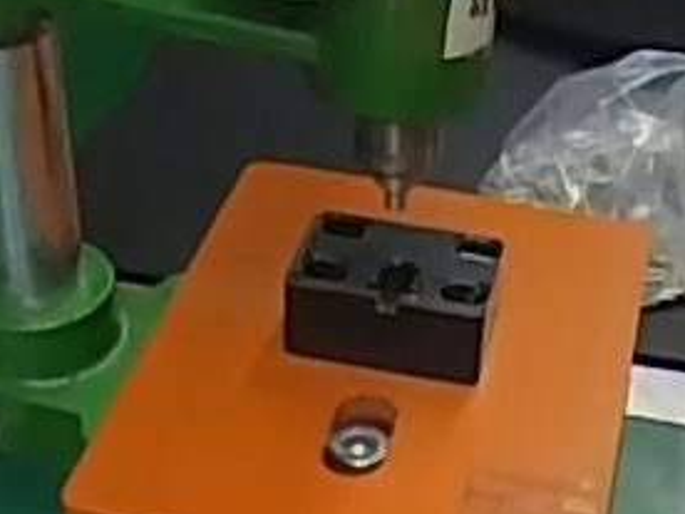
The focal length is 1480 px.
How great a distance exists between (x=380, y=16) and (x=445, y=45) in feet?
0.054

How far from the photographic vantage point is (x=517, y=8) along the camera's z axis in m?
0.629

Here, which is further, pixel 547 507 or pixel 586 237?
pixel 586 237

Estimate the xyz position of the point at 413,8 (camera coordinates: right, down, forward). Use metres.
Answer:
(0.016, -0.055, 0.329)

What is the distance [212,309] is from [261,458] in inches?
2.34

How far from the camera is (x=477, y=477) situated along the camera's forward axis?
1.220ft

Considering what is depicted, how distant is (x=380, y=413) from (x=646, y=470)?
0.305 feet

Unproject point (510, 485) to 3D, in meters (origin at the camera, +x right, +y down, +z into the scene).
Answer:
(0.042, 0.057, 0.369)

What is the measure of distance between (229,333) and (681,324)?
0.159m

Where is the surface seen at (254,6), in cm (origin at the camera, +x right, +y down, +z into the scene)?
(-2.0, -5.7, 34.2)

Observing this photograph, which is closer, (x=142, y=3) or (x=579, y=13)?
(x=142, y=3)

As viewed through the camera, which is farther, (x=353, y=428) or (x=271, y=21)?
(x=353, y=428)

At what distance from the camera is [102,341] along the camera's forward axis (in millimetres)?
435

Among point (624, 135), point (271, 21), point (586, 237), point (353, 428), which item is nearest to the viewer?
point (271, 21)

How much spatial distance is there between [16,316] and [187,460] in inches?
3.11

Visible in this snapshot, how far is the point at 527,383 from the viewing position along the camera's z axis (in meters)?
0.398

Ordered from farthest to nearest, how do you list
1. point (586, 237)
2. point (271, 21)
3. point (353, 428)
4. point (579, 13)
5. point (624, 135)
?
point (579, 13) > point (624, 135) > point (586, 237) > point (353, 428) > point (271, 21)

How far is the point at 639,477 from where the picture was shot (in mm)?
435

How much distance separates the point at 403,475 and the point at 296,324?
53 mm

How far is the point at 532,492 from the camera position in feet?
1.201

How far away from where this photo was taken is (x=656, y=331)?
0.480 metres

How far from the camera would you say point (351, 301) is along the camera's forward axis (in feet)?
1.288

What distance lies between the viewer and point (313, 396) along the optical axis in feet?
1.305
